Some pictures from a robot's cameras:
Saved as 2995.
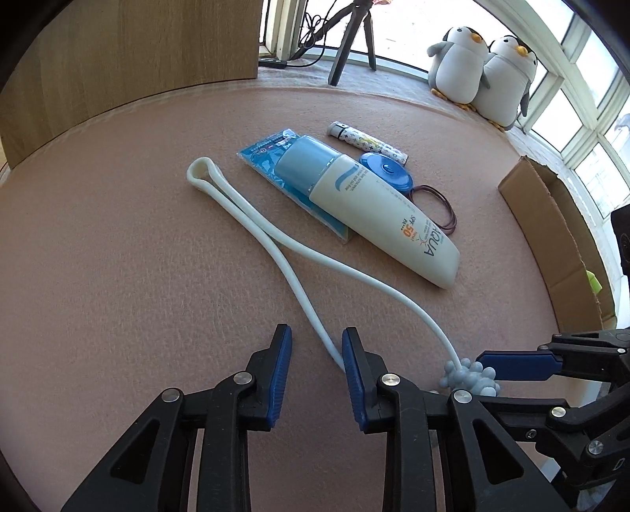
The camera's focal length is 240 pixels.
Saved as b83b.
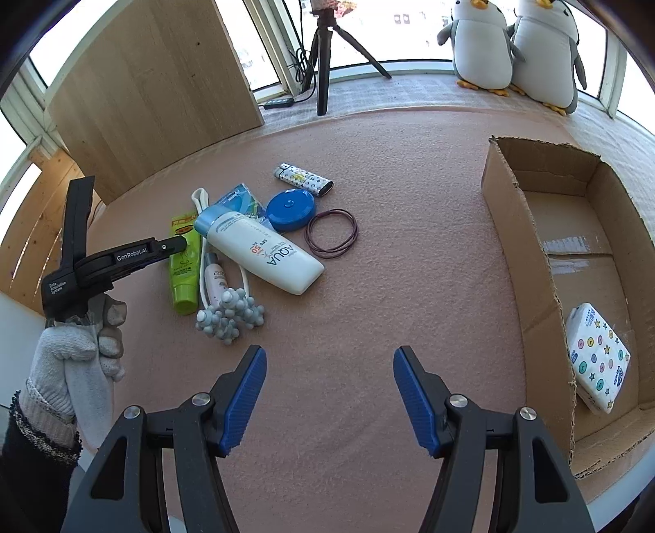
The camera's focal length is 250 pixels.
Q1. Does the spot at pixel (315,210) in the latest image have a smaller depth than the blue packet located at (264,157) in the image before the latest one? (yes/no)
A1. no

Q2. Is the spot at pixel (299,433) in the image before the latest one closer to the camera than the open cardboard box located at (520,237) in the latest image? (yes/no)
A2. yes

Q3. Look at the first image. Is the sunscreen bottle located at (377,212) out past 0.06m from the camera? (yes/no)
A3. yes

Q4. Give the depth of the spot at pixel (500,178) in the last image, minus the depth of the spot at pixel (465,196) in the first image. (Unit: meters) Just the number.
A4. -0.063

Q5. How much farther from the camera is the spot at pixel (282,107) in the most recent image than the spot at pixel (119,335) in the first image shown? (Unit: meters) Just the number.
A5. 0.290

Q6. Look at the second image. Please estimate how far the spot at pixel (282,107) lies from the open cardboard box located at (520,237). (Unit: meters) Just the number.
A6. 0.461

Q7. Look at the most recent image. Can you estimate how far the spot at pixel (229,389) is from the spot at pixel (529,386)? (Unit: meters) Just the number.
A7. 0.187

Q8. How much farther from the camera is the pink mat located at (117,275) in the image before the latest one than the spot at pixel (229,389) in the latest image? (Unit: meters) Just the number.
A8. 0.042

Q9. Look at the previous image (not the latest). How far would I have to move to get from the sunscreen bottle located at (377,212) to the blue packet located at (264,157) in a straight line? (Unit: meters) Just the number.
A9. 0.098

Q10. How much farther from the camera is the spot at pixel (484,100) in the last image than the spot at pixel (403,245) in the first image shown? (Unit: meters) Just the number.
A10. 0.143

